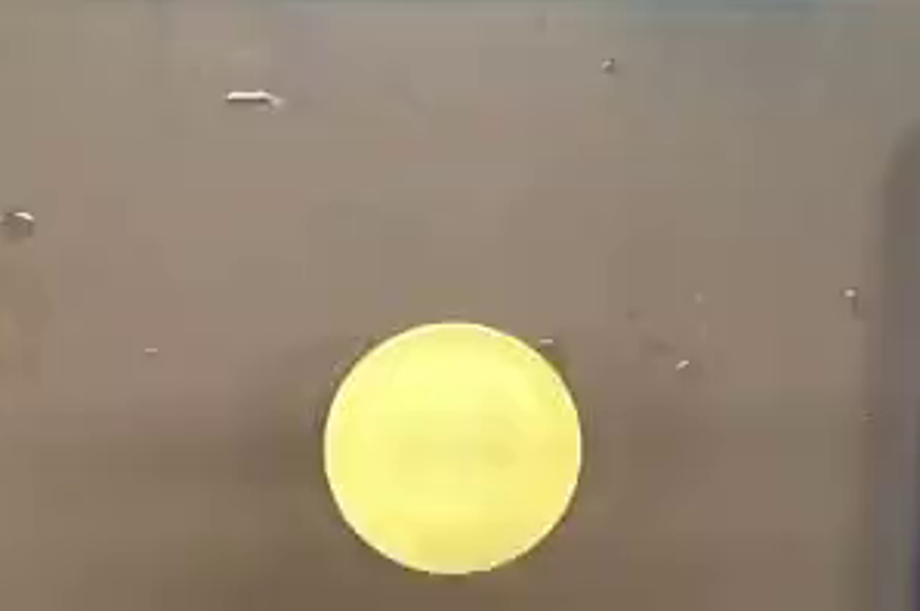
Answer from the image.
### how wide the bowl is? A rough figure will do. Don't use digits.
Five inches.

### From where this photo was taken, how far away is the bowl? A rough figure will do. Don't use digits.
Twenty-two inches.

